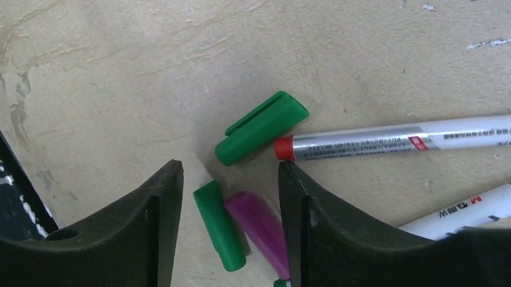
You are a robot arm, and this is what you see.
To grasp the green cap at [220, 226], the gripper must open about 12 mm.
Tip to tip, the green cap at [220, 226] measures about 41 mm.
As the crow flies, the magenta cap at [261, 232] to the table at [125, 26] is 112 mm.
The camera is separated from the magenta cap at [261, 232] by 153 mm.
